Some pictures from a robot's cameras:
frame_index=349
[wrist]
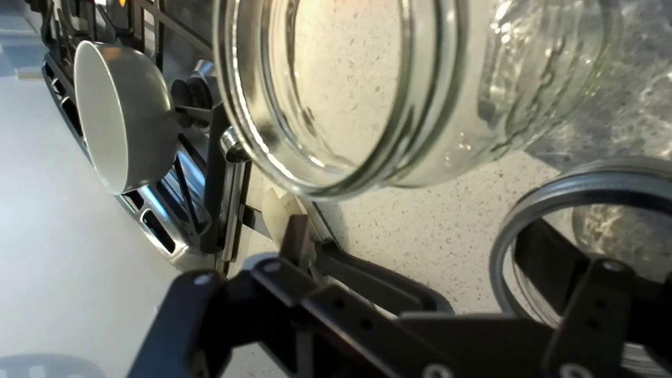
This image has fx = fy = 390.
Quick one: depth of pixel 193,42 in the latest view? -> 384 millimeters
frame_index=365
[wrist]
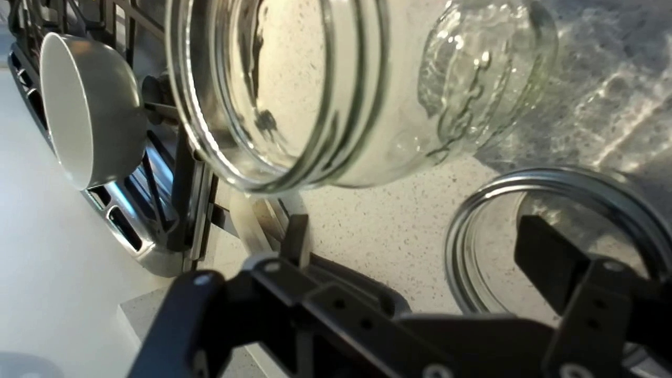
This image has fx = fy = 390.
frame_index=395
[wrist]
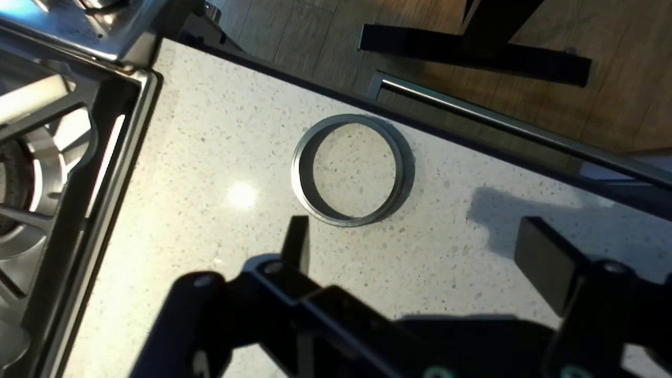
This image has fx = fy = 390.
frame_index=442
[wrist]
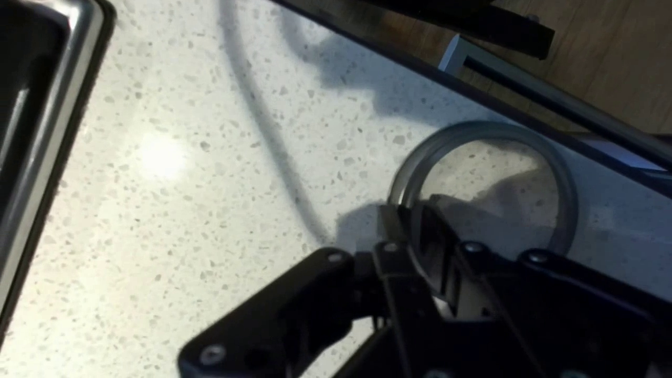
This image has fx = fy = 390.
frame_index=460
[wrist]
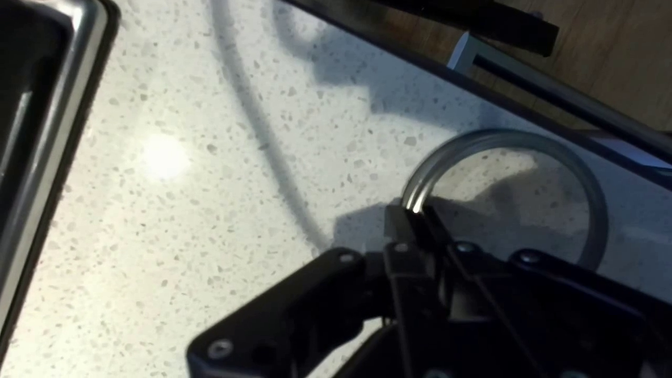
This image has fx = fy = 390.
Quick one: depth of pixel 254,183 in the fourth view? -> 176 millimeters
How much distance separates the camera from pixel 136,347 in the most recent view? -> 179 millimeters
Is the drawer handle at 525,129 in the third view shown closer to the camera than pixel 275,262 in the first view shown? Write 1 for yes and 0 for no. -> 0
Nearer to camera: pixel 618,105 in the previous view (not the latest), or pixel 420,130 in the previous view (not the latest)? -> pixel 420,130 in the previous view (not the latest)
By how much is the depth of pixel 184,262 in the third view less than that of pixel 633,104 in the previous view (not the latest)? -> 812 millimeters
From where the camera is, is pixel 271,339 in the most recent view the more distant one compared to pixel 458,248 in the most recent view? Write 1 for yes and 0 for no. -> 0
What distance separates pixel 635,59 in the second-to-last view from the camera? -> 1116 millimeters
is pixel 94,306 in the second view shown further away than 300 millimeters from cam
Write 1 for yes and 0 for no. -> 1
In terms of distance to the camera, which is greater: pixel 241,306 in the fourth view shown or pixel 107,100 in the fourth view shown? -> pixel 107,100 in the fourth view shown
